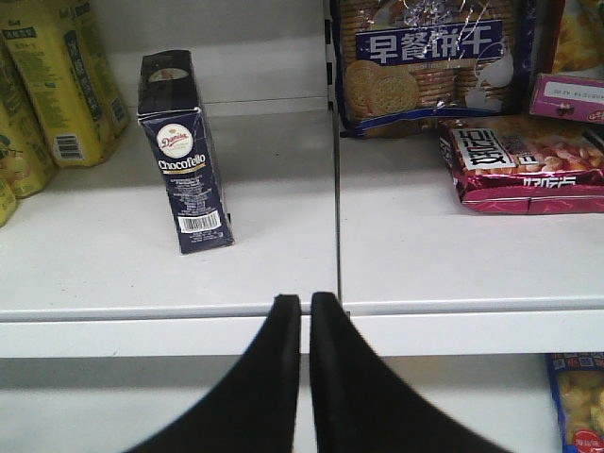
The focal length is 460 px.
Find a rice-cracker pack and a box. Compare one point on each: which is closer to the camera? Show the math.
Rice-cracker pack: pixel (420, 61), depth ≈ 45.9 cm
Box: pixel (173, 120), depth ≈ 31.0 cm
Comparison: 31.0 < 45.9
Closer: box
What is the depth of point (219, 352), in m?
0.326
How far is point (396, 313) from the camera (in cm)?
30.0
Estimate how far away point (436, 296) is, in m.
0.303
